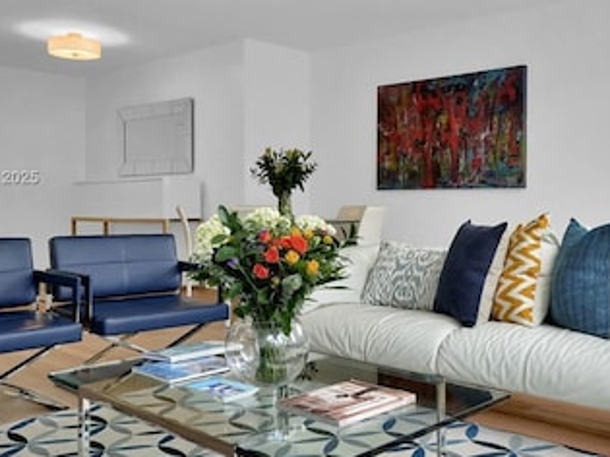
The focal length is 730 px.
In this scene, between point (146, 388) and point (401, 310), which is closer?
point (146, 388)

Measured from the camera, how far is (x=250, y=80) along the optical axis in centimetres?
747

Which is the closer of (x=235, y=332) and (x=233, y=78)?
(x=235, y=332)

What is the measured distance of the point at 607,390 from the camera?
2508 mm

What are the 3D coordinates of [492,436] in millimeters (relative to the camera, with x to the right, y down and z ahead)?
(735, 810, 2828)

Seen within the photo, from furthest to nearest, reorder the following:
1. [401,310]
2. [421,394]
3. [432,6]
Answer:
[432,6], [401,310], [421,394]

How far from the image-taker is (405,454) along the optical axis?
106 inches

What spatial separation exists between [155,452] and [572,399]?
5.02ft

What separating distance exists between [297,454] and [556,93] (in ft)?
15.6

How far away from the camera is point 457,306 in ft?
10.2

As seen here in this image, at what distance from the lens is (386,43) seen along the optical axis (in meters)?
7.15

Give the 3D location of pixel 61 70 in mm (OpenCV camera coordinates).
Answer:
(-3004, -1991, 9549)

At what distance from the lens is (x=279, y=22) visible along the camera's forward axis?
6744 mm

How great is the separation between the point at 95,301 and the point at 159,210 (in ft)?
14.0

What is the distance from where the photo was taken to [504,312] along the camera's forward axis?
3046 millimetres

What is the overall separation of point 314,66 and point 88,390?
20.0 feet

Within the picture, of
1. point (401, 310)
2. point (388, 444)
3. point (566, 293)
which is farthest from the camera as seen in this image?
point (401, 310)

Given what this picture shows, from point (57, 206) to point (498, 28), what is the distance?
6273 millimetres

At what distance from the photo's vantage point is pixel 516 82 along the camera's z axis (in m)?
6.00

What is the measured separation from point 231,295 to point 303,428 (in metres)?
0.47

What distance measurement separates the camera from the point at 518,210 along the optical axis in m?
6.10

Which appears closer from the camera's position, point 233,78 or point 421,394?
point 421,394

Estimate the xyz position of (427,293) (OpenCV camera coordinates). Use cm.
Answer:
(59, 31, 346)
